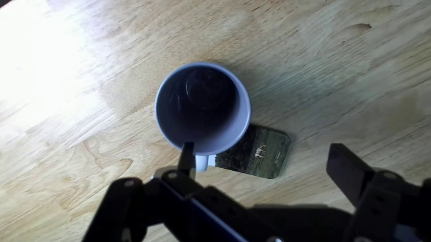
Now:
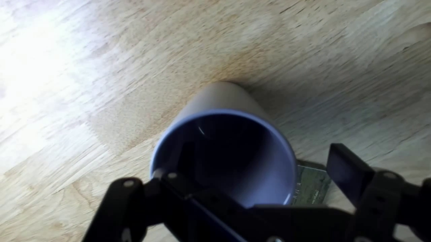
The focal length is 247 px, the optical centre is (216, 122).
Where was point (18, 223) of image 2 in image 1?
[32, 175]
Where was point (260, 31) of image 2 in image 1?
[237, 24]
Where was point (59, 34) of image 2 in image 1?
[83, 17]
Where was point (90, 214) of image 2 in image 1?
[95, 170]
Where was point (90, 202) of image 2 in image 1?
[96, 158]
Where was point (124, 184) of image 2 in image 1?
on the gripper
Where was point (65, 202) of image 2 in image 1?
[75, 158]
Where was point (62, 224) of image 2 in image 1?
[71, 178]
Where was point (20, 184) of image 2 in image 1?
[39, 141]
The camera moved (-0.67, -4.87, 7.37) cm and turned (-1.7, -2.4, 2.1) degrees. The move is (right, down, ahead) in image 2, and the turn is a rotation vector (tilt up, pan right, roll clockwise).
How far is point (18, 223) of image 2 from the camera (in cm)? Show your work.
In image 1: (32, 175)
Lens distortion: small
With the camera's turn undone = (32, 175) rotated by (1.7, 2.4, -2.1) degrees = (50, 172)
Parallax in y = 172 − 223 = -51 px
Pixels from centre = 172 − 122 = 50 px
Depth = (focal length × move down − pixels from centre × move ahead) ÷ parallax = (247 × (-4.87) − 50 × 7.37) ÷ (-51) = (-1202.89 − 368.5) ÷ (-51) = -1571.39 ÷ (-51) = 30.8 cm
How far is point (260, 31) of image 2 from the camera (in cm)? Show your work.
In image 1: (237, 24)
Lens distortion: small
With the camera's turn undone = (237, 24) rotated by (1.7, 2.4, -2.1) degrees = (244, 14)
Parallax in y = 14 − 31 = -17 px
Pixels from centre = 14 − 122 = -108 px
Depth = (focal length × move down − pixels from centre × move ahead) ÷ parallax = (247 × (-4.87) − (-108) × 7.37) ÷ (-17) = (-1202.89 − (-795.96)) ÷ (-17) = -406.93 ÷ (-17) = 23.9 cm
